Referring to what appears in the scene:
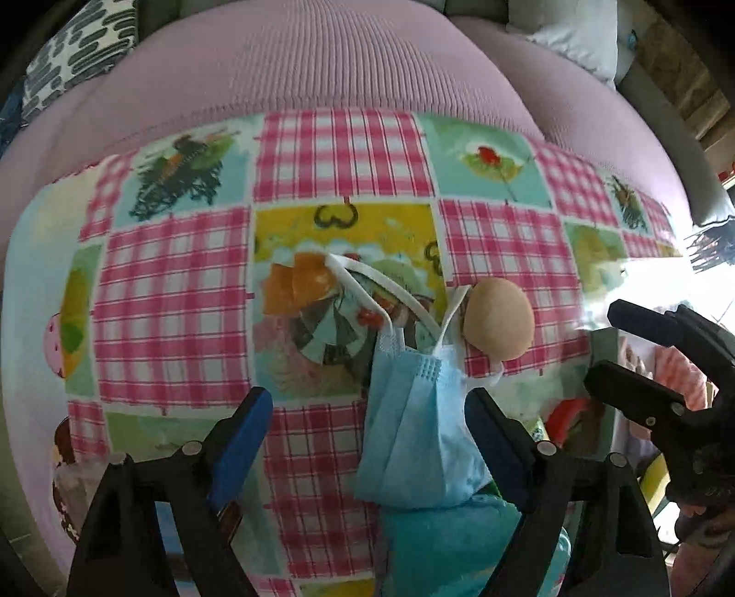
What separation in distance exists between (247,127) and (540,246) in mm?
246

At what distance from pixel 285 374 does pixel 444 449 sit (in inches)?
3.51

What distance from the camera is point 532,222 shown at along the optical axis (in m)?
0.187

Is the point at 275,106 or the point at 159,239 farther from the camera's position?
the point at 275,106

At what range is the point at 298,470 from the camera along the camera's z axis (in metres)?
0.137

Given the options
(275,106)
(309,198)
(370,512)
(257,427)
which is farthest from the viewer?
(275,106)

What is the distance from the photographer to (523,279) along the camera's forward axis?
0.574 ft

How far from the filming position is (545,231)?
0.615 ft

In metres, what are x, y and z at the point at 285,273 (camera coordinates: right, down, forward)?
(-0.045, -0.024, 0.154)

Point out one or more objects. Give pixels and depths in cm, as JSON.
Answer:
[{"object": "blue mask", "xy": [414, 436], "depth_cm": 11.8}, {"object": "desk", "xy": [175, 285], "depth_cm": 14.2}, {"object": "teal pouch", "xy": [441, 542], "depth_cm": 9.0}, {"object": "tan ball", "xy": [499, 322], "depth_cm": 14.9}]

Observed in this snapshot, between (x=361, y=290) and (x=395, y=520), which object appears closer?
(x=395, y=520)

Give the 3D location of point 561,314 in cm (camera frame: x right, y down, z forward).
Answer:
(14.6, -0.1, 17.5)

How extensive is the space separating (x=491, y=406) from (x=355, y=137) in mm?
194

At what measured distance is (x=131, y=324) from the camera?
133mm

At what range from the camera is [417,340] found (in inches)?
6.23

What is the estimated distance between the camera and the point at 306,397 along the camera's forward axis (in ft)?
0.474

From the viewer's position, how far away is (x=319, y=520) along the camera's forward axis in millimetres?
132

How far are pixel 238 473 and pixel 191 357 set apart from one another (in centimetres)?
8.9
